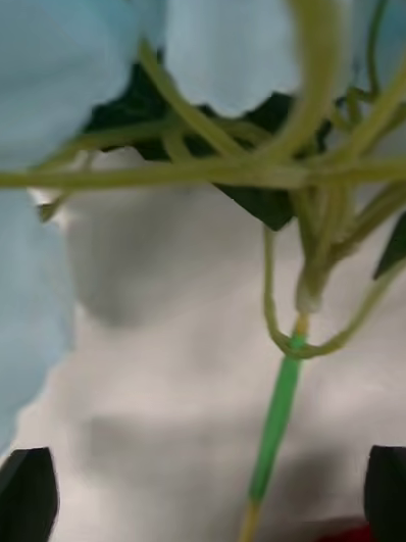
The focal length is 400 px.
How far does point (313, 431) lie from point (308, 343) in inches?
1.10

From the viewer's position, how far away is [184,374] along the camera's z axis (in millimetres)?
113

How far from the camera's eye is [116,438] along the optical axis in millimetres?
118

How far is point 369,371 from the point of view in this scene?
11.2 cm

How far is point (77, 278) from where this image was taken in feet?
0.35

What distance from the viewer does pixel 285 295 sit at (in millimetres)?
107

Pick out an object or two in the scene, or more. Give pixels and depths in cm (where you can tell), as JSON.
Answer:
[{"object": "green stem", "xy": [272, 424], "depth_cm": 11.7}, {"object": "blue flower", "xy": [32, 66]}]

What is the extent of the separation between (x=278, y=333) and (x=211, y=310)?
1.9cm

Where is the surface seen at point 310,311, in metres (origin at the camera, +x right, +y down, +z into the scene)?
(0.029, 0.011, 0.108)

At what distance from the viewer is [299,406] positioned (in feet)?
0.38

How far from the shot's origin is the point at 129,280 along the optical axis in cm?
10.6

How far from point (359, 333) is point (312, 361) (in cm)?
1.5

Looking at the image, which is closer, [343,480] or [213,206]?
[213,206]

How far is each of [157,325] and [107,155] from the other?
46 millimetres

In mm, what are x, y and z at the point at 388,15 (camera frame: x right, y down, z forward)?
(41, -57, 87)

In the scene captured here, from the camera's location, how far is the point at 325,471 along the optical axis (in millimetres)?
121
